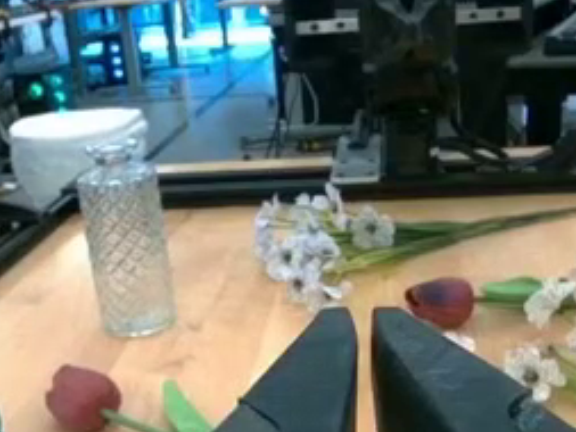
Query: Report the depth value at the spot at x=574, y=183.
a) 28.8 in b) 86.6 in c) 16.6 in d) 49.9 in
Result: a
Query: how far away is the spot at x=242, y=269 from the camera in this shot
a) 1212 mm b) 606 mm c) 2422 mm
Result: b
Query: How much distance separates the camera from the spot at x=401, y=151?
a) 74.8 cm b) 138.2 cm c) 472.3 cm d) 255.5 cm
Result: a
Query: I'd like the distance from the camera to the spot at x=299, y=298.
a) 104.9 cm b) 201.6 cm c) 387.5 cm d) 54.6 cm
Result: d
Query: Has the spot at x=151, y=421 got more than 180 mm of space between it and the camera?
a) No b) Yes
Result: b
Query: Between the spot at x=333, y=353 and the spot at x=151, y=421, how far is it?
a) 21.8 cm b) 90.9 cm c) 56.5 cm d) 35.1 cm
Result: d
